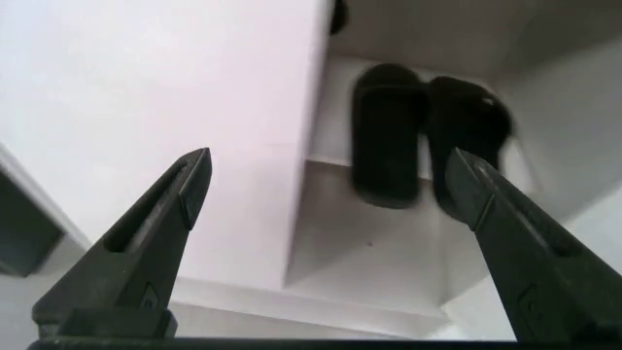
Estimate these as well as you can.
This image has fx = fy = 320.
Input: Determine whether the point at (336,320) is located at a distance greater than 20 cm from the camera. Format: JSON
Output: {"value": true}
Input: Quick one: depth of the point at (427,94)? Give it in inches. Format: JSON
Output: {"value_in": 13.9}
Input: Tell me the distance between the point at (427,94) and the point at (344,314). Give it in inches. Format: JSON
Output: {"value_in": 12.9}
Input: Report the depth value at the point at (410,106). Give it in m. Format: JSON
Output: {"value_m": 0.351}
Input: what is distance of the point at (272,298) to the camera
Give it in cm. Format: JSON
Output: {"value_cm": 47.7}
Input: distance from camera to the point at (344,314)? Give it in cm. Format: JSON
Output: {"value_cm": 46.6}
